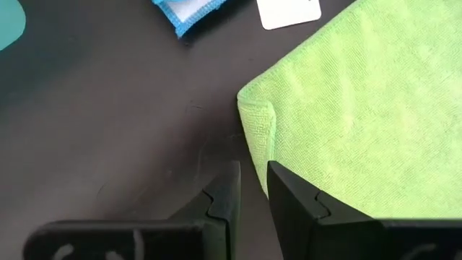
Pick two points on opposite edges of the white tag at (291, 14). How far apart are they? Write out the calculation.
True size ≈ 5.2 cm
Edge pixels: (260, 14), (320, 14)
Size in the image = 320 - 260 = 60 px
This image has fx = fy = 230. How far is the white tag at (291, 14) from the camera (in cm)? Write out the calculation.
Depth = focal length × true size / size in the image = 230 × 5.2 / 60 = 19.9 cm
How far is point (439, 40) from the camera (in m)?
0.205
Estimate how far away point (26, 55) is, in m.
0.174
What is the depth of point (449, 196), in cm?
21.6
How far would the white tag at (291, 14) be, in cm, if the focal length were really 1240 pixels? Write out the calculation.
Depth = focal length × true size / size in the image = 1240 × 5.2 / 60 = 107.5 cm
